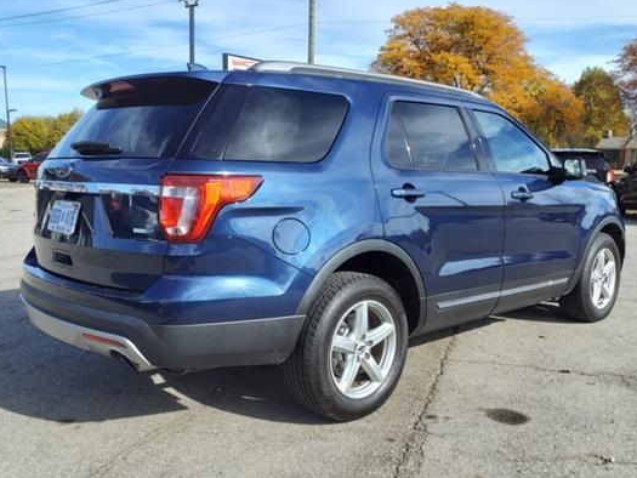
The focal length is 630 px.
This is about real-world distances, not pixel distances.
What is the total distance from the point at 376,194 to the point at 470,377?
146 cm

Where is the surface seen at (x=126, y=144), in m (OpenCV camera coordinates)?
(-0.96, -0.47, 3.20)

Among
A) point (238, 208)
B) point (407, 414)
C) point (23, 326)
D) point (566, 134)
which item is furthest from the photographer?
point (566, 134)

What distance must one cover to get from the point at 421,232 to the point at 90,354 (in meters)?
2.53

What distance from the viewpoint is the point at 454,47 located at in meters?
46.7

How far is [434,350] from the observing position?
4.62 meters

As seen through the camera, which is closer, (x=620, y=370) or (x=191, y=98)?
(x=191, y=98)

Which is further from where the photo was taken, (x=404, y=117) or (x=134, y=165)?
(x=404, y=117)

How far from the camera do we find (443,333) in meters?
5.05

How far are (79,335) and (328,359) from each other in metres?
1.23

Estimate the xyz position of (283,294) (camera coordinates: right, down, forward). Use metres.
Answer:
(-0.17, 0.26, 2.98)

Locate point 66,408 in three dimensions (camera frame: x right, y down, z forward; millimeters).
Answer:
(-1444, 969, 3626)

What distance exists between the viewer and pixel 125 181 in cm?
297

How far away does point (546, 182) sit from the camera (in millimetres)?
4699

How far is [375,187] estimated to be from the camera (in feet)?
11.1

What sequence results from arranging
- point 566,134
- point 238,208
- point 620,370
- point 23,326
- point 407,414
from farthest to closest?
point 566,134, point 23,326, point 620,370, point 407,414, point 238,208

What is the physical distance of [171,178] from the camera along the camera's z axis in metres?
2.83

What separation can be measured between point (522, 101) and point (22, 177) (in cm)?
3373

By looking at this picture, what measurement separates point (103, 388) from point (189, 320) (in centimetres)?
145

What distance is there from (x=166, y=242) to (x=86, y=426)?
4.19 ft

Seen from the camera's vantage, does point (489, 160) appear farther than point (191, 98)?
Yes

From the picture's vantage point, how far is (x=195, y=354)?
288 centimetres

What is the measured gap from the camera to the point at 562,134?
57.3 metres
